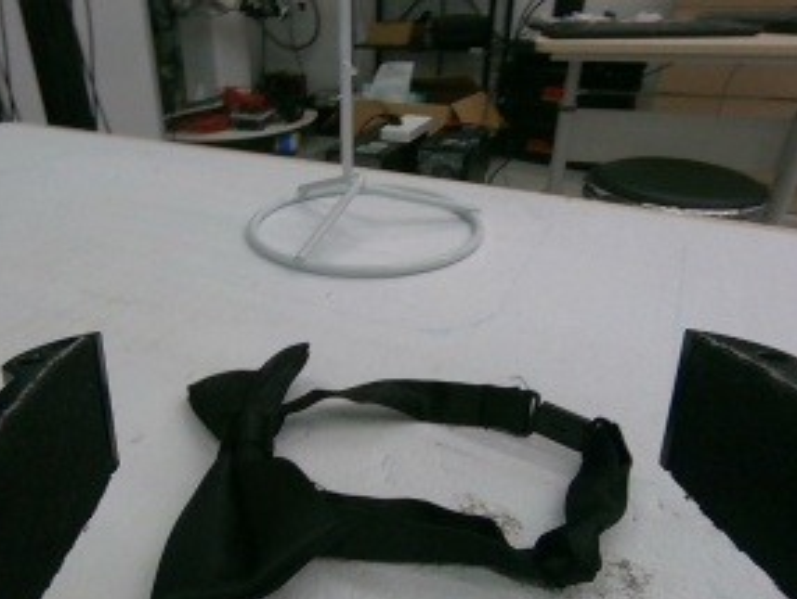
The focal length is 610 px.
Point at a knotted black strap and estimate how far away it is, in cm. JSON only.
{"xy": [260, 522], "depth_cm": 14.8}
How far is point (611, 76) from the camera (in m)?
2.185
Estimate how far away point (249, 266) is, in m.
0.317
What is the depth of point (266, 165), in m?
0.486
